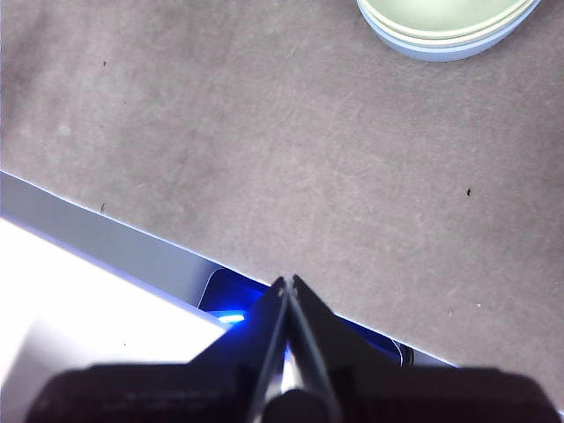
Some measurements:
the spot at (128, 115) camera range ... 16.4 inches.
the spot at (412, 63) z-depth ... 13.3 inches.
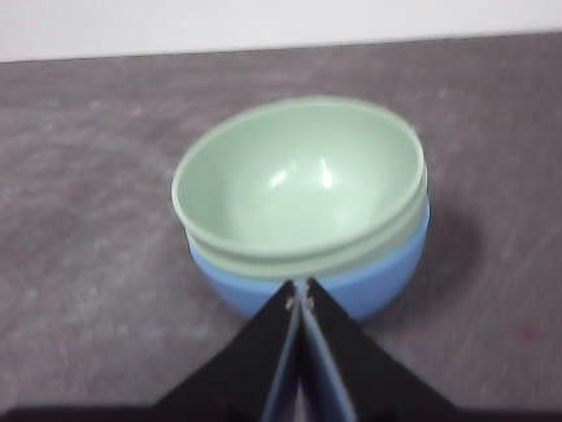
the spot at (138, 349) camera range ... 13.4 inches.
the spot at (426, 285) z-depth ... 13.6 inches.
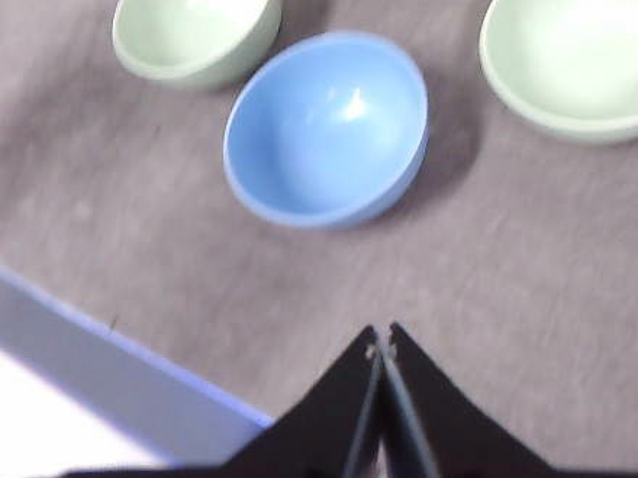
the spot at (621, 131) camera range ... 12.9 inches.
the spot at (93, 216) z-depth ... 20.6 inches.
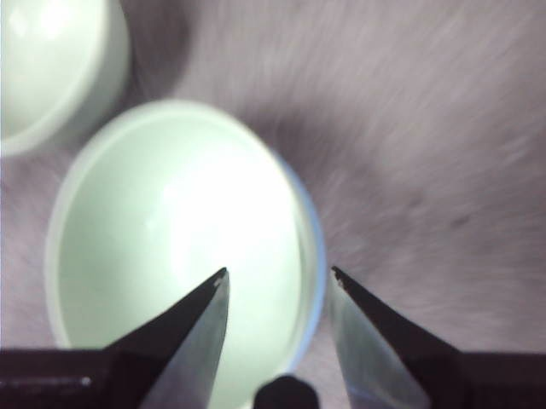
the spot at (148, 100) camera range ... 10.2 inches.
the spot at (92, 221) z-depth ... 7.9 inches.
